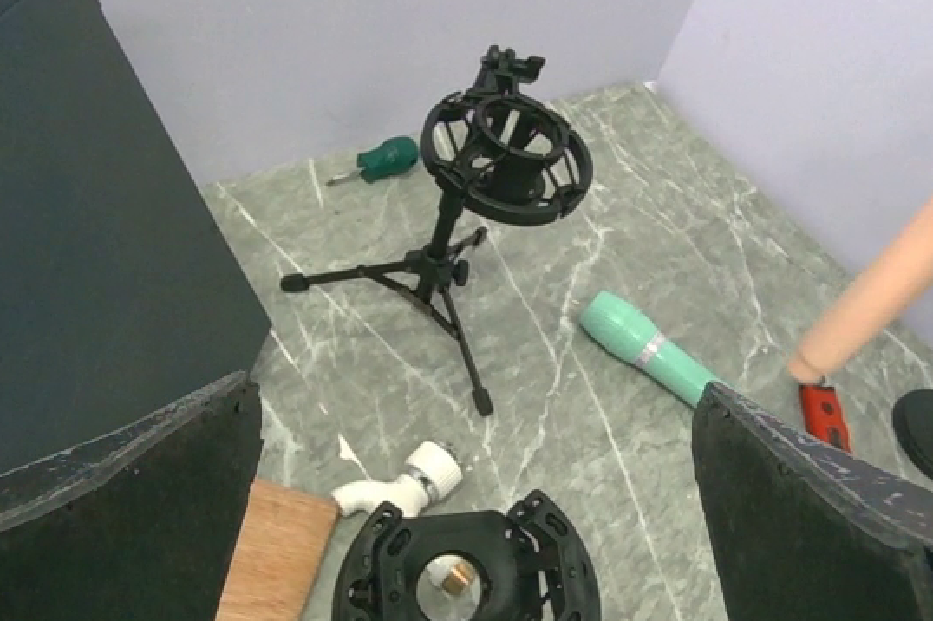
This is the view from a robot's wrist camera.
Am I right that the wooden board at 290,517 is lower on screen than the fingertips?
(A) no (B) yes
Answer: (B)
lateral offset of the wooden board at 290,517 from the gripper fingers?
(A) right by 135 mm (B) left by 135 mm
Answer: (B)
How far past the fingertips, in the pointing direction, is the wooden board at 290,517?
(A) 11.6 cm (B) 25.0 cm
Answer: (A)
